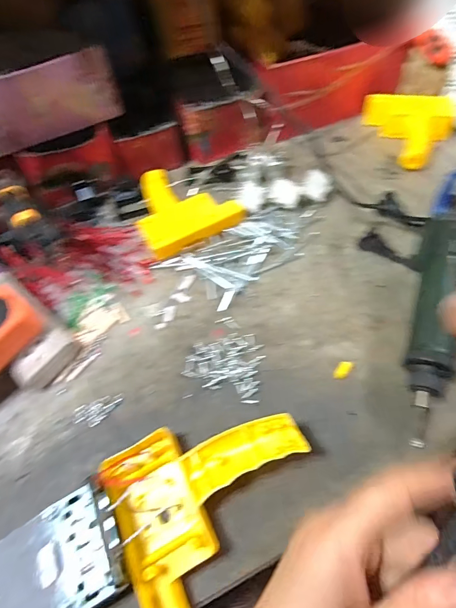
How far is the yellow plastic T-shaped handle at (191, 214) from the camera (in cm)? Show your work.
Edge pixels: (138, 221), (242, 220)
True span ≈ 14.6 cm
Apparent span = √((242 - 138)² + (221 - 220)²) = 104 px
Focal length ≈ 340 px
Depth = focal length × true span / apparent span = 340 × 14.6 / 104 = 47.7 cm
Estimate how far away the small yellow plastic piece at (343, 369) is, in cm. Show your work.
Edge pixels: (349, 361), (337, 379)
True span ≈ 2.1 cm
Apparent span = √((349 - 337)² + (379 - 361)²) = 22 px
Depth = focal length × true span / apparent span = 340 × 2.1 / 22 = 32.5 cm
